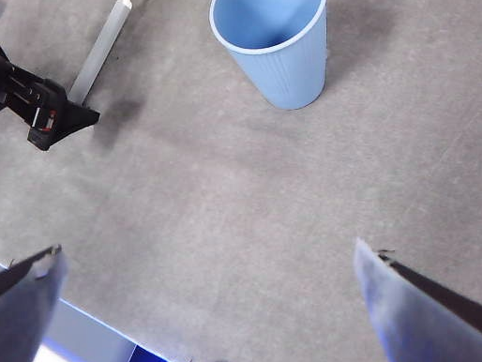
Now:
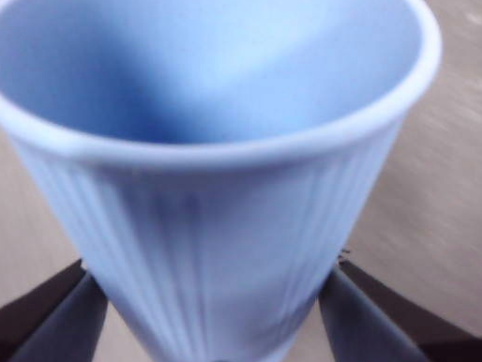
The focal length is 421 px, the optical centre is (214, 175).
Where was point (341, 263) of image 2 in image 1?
on the gripper
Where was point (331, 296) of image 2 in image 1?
on the gripper
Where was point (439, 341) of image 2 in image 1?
on the gripper
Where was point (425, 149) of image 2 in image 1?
out of view
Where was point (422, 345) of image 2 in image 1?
on the gripper
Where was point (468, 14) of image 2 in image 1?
out of view
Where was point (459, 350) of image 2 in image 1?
on the gripper
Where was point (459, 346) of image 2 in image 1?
on the gripper
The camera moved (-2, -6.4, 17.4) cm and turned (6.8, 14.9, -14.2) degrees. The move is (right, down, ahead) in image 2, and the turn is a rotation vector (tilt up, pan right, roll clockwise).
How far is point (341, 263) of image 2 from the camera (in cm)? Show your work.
Same point in image 1: it moves with the camera, so can't triangulate
Depth ≈ 12.1 cm
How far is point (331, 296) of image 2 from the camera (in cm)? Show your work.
Same point in image 1: it moves with the camera, so can't triangulate
Depth ≈ 12.0 cm
